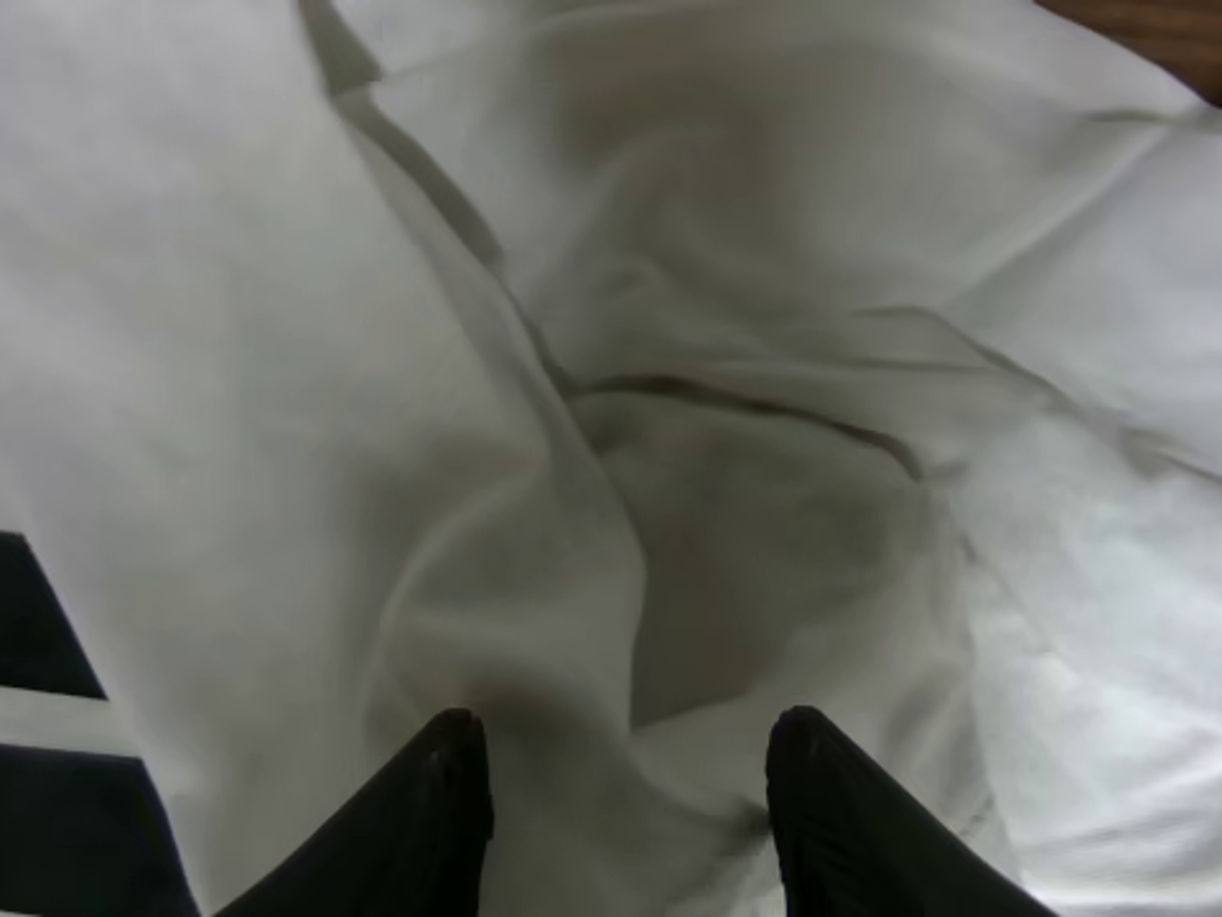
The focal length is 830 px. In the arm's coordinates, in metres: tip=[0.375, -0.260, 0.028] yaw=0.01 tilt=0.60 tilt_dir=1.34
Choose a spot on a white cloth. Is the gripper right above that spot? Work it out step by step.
White cloth: pixel (716, 370)
Going straight down, the gripper lands at: (604, 726)
Offset right in the image ≈ 0.018 m
Offset up in the image ≈ 0.051 m
Image right, in the arm's axes = (cos(yaw), sin(yaw)) = (cos(0.01), sin(0.01)) = (1.000, 0.010)
Image up, in the arm's axes = (-sin(yaw), cos(yaw)) = (-0.010, 1.000)
Move = offset right × image right + offset up × image up = 0.018 × (1.000, 0.010) + 0.051 × (-0.010, 1.000) = (0.017, 0.051) m
Goal = tip + move = (0.375, -0.260) + (0.017, 0.051) = (0.392, -0.209) m
Length of the move = √(0.017² + 0.051²) = 0.054 m
Lined up (within 0.02 m)? 0.054 ≥ 0.02, so no
